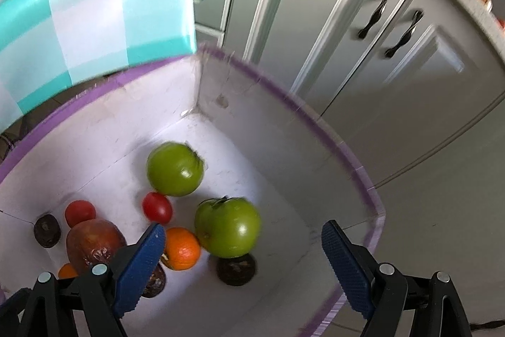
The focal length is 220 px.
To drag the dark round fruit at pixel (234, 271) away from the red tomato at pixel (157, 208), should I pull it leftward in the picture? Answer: no
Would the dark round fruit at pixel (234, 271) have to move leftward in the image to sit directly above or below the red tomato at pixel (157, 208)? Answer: yes
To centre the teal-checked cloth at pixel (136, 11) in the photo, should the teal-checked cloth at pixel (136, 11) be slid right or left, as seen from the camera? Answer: right
